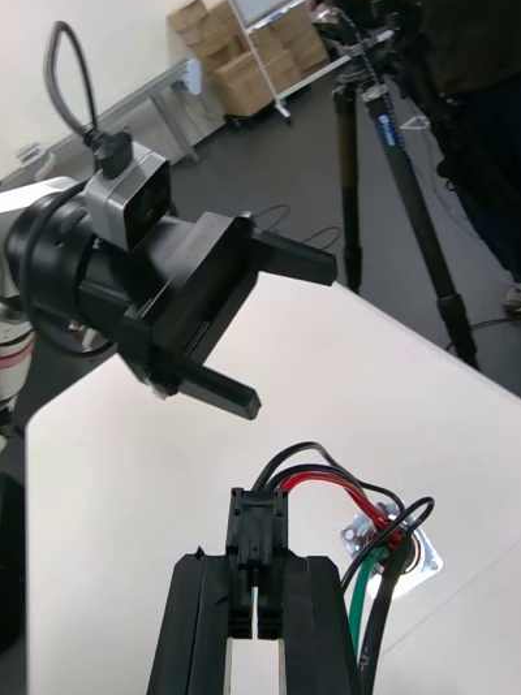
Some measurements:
What is the depth value of point (520, 297) in meters? approx. 1.67 m
What's the distance to point (241, 68) from the camera position in meters? approx. 4.48 m
From the camera, how far is point (188, 82) in meters? approx. 4.61 m
